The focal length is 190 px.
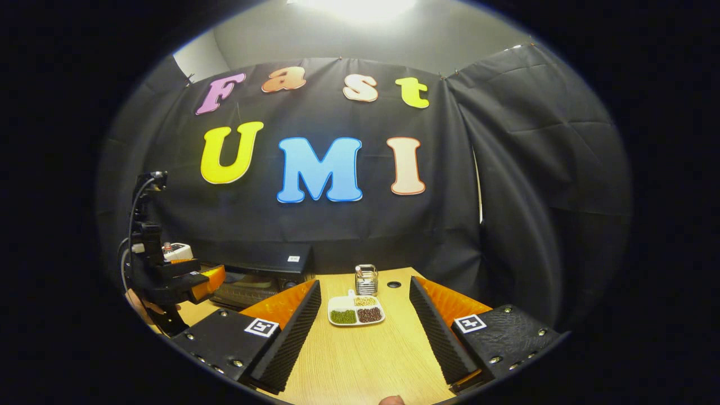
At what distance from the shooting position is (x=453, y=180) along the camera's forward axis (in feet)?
2.574

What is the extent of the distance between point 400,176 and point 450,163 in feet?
0.970

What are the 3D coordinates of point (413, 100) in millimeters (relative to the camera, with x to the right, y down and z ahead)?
(277, -643, 781)

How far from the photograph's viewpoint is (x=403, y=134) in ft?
2.456

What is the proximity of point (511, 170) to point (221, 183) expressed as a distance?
1283mm

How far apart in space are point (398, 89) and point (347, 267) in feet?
3.375

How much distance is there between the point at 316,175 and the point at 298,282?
0.453 m

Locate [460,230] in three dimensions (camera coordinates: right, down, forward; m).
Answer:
(0.482, 0.136, 0.783)

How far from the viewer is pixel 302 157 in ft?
2.154

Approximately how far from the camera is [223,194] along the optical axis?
0.599 metres

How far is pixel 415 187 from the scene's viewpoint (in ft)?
2.466

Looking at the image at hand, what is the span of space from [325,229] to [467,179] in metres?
0.722

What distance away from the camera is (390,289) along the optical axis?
56.4 cm

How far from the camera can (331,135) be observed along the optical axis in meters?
0.681

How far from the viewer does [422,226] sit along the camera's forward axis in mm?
776

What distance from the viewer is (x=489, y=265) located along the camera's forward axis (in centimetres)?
72.3

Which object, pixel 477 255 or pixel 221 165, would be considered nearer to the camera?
pixel 221 165

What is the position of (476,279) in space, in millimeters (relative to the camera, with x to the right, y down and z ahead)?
(625, 453, 767)

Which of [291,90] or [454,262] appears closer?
[291,90]

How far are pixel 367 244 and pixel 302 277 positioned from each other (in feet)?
1.266

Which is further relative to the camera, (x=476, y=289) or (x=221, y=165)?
(x=476, y=289)
